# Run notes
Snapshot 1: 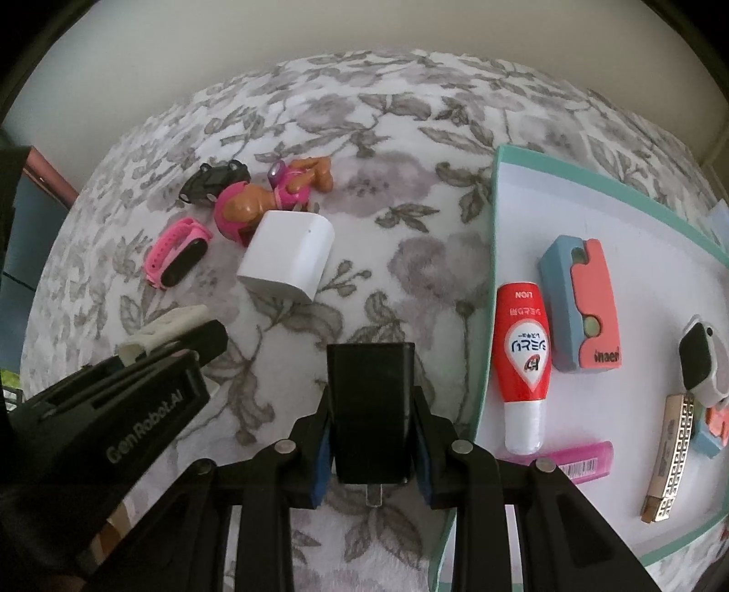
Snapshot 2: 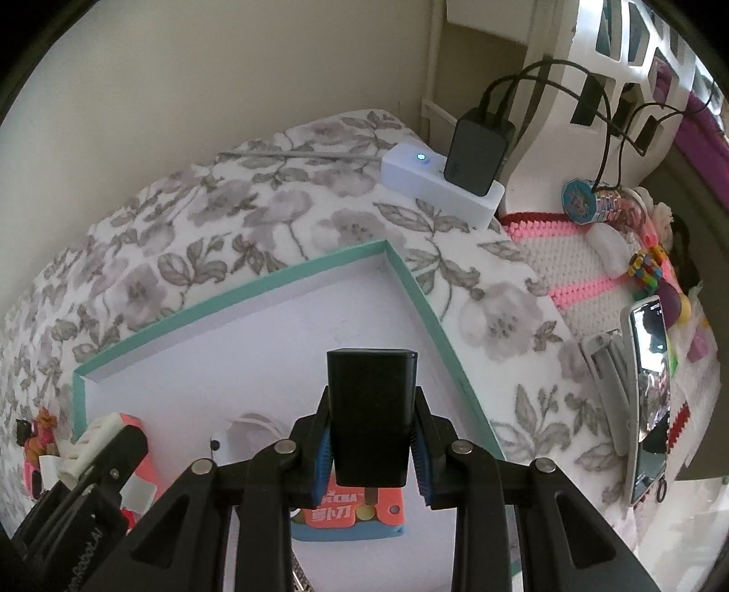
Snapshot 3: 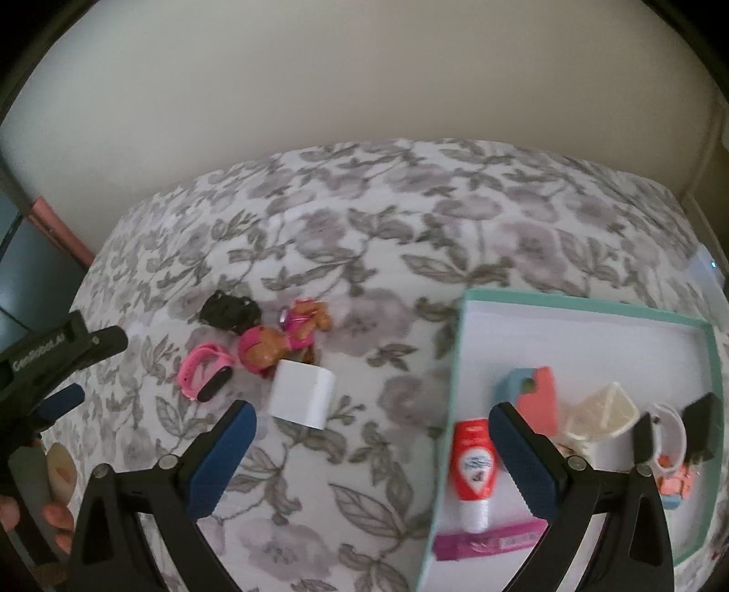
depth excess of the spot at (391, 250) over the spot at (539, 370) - 10 cm.
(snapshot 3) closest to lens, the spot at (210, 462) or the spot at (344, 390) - The spot at (210, 462).
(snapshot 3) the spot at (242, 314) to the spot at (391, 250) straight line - 15 cm.
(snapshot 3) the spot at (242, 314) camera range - 23 cm.
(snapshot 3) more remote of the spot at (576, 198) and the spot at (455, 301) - The spot at (576, 198).
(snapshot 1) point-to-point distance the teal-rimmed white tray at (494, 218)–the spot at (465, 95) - 19 cm.
